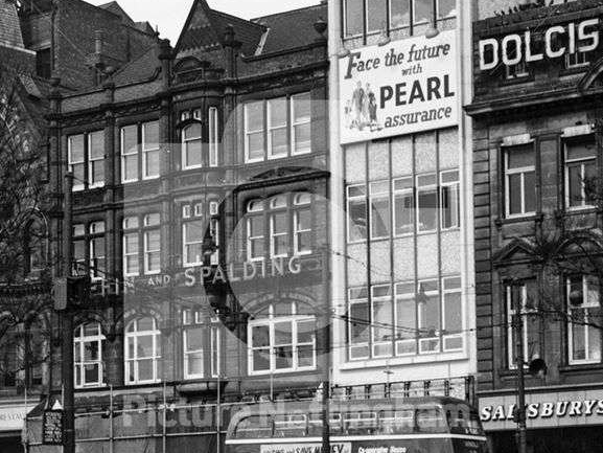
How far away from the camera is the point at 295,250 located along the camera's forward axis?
190ft

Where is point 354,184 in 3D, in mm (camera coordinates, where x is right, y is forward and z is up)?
(1605, 57296, 1259)

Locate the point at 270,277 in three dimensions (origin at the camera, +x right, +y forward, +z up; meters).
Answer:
(-0.96, 58.35, -1.57)

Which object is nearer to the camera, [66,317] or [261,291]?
[66,317]

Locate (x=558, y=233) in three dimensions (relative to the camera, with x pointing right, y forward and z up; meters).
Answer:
(7.07, 52.31, -0.20)

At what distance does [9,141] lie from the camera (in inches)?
1678

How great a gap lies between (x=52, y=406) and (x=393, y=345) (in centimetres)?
1138

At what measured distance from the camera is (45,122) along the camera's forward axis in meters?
66.9

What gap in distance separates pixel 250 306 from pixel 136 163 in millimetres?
7079

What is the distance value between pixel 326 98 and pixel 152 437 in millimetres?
11929

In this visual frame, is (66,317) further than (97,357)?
No

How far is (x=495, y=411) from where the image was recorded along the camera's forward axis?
5319 centimetres

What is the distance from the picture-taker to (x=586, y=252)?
47.1 meters

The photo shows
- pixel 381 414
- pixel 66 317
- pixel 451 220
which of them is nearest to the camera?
pixel 66 317

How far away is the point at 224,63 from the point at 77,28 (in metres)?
12.4

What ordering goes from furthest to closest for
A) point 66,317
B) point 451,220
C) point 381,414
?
point 451,220 → point 381,414 → point 66,317

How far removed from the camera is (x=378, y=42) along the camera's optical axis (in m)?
57.2

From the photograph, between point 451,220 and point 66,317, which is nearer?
point 66,317

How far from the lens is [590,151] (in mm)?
52766

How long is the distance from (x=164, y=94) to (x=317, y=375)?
444 inches

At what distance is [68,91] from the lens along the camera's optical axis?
66.2 m

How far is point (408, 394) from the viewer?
180 feet

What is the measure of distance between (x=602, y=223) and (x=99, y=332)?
2134 cm
